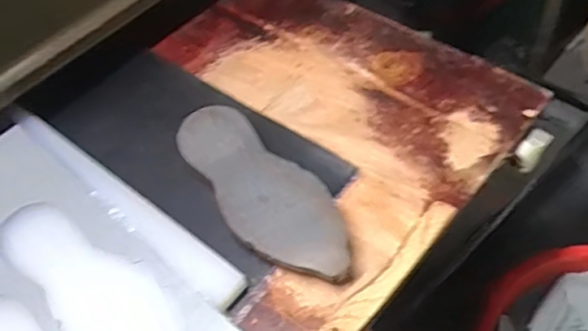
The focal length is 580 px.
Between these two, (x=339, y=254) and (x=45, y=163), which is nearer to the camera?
(x=339, y=254)

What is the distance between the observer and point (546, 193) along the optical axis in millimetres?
1180

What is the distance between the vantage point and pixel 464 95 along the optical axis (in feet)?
2.401

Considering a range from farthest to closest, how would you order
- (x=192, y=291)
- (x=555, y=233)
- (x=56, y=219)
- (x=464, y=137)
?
(x=555, y=233) > (x=464, y=137) > (x=56, y=219) > (x=192, y=291)

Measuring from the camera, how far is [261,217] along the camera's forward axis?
0.615 m

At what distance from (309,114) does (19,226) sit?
0.357m

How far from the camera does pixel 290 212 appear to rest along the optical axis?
2.012 ft

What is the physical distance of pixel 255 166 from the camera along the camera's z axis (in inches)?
25.71

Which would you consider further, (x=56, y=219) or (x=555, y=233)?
(x=555, y=233)

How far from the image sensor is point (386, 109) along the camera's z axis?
729mm

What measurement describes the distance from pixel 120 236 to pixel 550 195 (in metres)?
0.901

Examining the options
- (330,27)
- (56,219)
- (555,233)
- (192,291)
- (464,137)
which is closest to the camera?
(192,291)

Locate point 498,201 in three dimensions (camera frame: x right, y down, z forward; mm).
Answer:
(398, 70, 1133)

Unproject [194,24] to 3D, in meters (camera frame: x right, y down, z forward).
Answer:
(-0.144, -0.205, 0.845)

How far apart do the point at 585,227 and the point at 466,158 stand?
596 millimetres

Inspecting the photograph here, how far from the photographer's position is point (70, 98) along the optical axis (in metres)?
0.765

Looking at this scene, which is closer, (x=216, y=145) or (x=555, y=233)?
(x=216, y=145)

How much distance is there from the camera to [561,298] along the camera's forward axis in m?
0.886

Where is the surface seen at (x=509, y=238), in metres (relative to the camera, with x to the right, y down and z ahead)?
(0.415, 0.142, 1.121)

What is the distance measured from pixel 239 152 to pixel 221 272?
14.9 centimetres

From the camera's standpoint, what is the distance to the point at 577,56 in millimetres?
1672

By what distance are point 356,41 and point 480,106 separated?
0.197m

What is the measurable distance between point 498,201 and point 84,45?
807 millimetres
